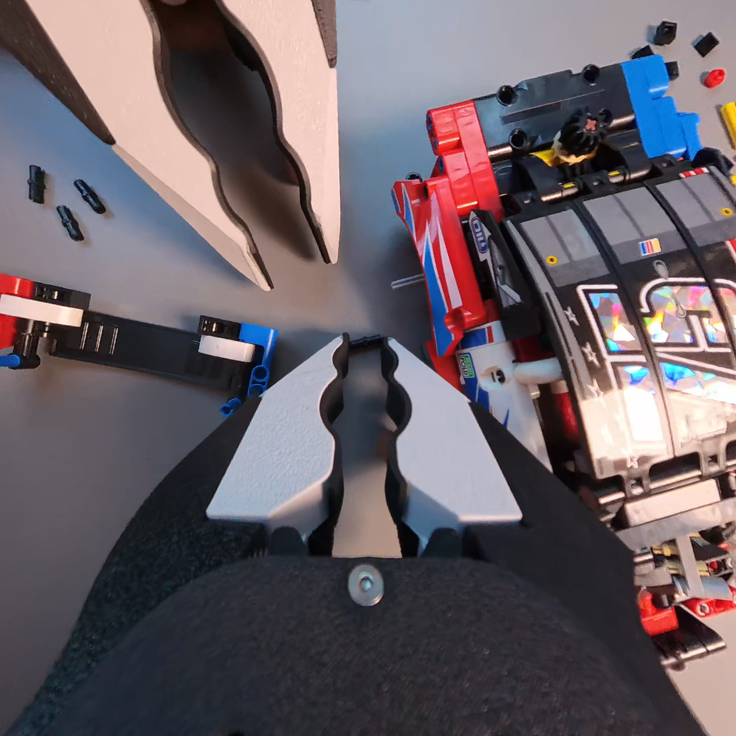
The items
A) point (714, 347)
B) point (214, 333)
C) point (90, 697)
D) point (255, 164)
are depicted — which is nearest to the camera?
point (90, 697)

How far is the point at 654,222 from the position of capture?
0.095m

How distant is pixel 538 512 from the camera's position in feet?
0.210

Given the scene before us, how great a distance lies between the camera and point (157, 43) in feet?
0.283

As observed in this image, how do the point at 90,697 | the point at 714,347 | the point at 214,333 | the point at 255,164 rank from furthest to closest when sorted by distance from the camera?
the point at 255,164, the point at 214,333, the point at 714,347, the point at 90,697

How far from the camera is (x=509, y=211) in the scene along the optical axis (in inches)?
4.24

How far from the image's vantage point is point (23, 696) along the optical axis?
14.8 centimetres

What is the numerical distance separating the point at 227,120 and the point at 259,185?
0.118ft

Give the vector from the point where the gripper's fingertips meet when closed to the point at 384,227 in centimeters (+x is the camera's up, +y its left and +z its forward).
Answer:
(5.7, -0.8, 0.4)

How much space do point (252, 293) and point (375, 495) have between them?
0.119 m

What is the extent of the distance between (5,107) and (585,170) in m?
0.263

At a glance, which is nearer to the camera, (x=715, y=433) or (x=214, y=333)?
(x=715, y=433)

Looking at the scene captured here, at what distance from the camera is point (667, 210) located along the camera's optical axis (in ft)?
0.315

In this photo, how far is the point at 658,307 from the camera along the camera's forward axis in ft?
0.294

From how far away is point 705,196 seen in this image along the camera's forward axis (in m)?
0.097

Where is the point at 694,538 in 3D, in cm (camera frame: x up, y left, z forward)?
(-7.9, -15.3, 14.4)

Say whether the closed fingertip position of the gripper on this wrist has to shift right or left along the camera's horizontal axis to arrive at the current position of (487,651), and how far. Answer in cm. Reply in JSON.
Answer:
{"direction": "right", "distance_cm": 1.7}

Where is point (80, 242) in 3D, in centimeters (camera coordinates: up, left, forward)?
(6.2, 14.1, 15.1)

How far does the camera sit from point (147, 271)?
0.152 metres

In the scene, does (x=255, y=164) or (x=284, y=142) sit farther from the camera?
(x=255, y=164)

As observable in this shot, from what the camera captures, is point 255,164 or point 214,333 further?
point 255,164

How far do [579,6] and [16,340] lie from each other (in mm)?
318

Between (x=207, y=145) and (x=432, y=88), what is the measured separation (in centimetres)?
11.7

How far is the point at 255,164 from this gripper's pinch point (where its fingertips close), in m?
0.104

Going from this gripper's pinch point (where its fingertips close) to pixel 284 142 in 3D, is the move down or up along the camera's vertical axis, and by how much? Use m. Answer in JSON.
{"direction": "up", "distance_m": 0.062}

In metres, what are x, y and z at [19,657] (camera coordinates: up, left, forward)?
(-0.139, 0.167, 0.148)

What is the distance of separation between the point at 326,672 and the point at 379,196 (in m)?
0.173
